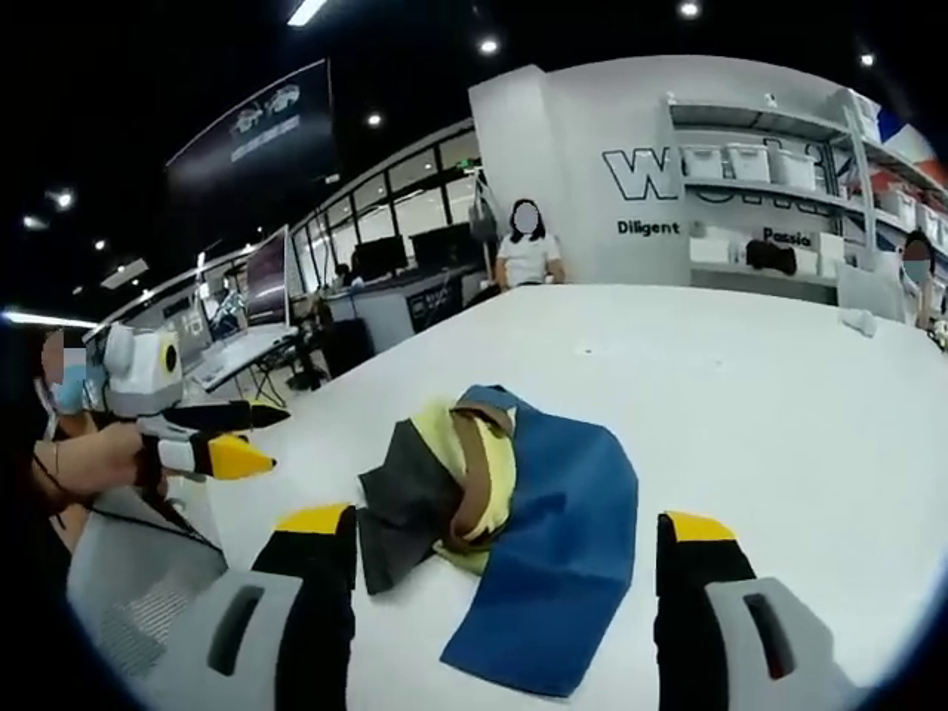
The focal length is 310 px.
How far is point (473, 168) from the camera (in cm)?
304.4
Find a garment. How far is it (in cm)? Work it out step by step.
Pixel: (528, 258)
Endpoints: (507, 261), (559, 254)
Size in pixels = sqrt((559 - 507)^2 + (261 - 254)^2) = 52 px
Actual size ≈ 38.8 cm
Depth = focal length * actual size / size in pixels = 310 * 38.8 / 52 = 231.3 cm
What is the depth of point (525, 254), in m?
2.170
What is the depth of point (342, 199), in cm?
433.7
